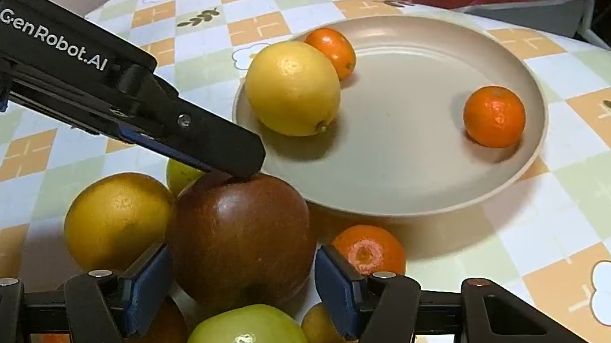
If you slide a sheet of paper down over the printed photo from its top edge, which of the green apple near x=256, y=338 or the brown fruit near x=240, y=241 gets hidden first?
the brown fruit
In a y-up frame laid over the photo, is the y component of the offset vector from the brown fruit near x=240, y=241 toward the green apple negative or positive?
negative
